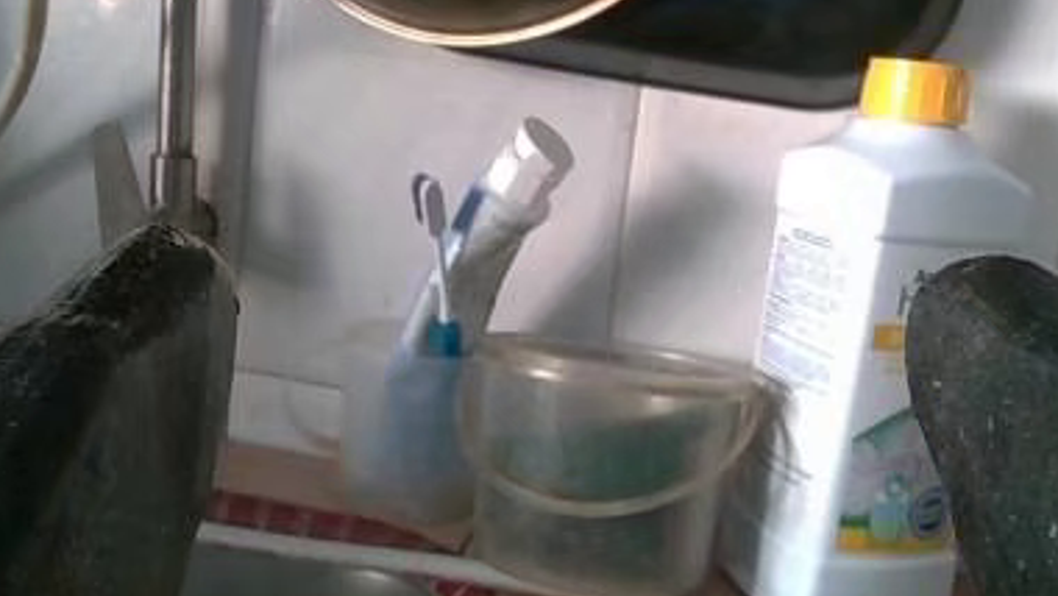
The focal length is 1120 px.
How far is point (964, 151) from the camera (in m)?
0.422
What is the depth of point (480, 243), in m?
0.467
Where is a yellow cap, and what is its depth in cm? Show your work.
Location: (903, 87)
Edge pixels: (863, 86), (968, 97)
Span in the image = sqrt((968 - 863)**2 + (97 - 86)**2) = 106 px
True span ~ 3.9 cm
Distance = focal length * true span / span in the image = 1120 * 3.9 / 106 = 41.2 cm
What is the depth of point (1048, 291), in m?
0.090
